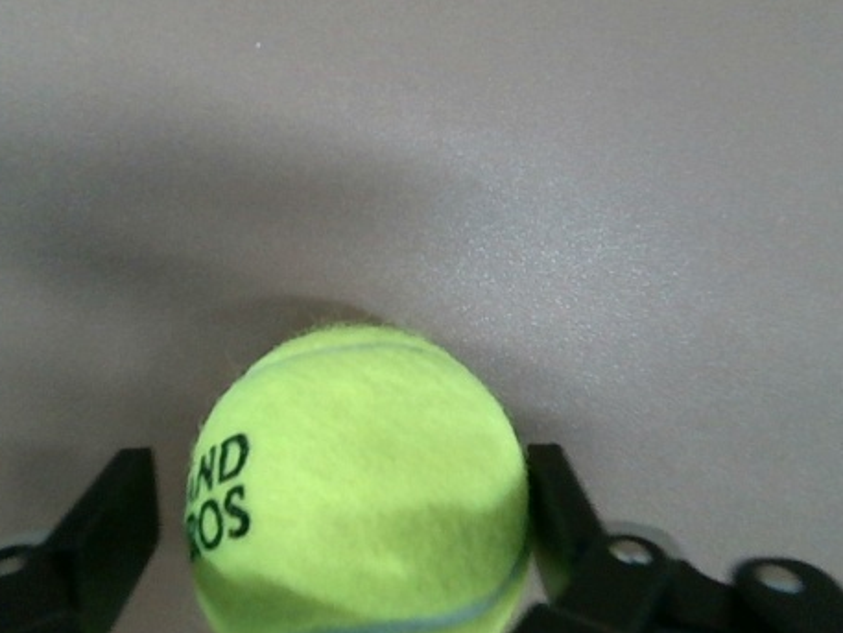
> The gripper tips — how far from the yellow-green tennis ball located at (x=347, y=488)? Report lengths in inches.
Something like 2 inches.
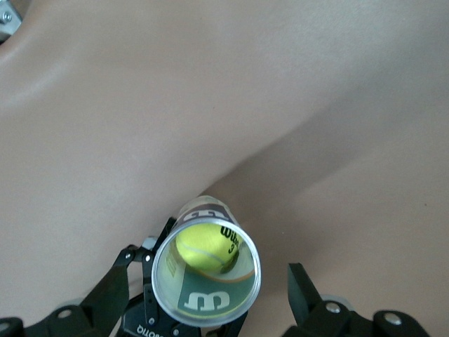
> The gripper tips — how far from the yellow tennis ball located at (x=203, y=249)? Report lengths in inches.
Something like 3 inches.
